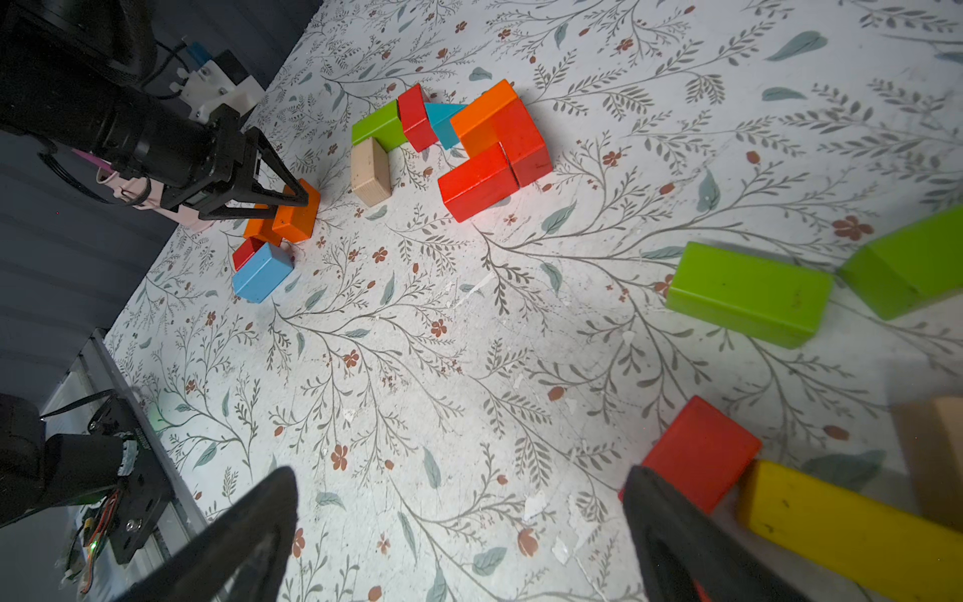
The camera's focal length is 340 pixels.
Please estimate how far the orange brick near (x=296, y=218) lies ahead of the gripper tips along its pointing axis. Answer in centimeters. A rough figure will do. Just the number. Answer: 31
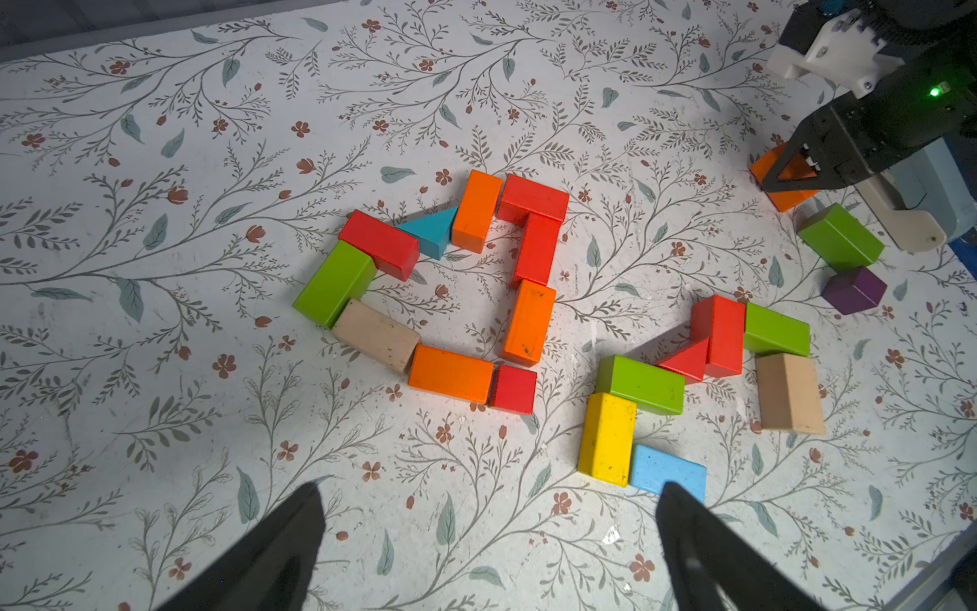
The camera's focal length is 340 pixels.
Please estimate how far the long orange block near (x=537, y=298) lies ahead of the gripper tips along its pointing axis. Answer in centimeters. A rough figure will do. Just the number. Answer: 19
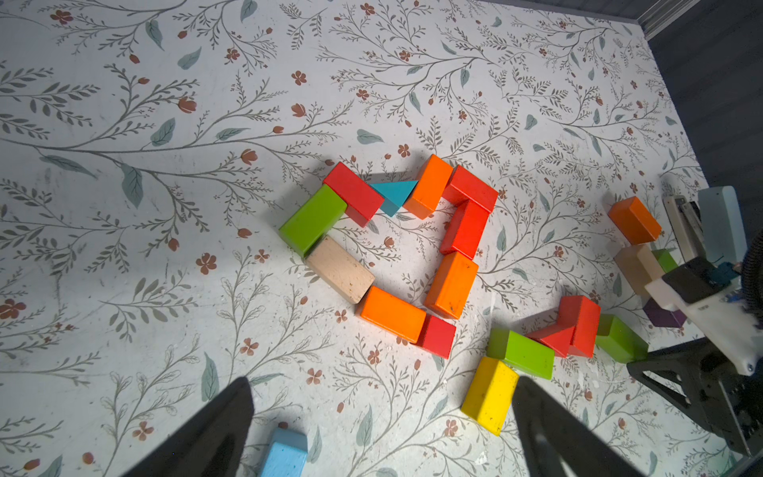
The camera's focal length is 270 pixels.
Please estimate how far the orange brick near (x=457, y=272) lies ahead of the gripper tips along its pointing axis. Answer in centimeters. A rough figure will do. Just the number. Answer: 17
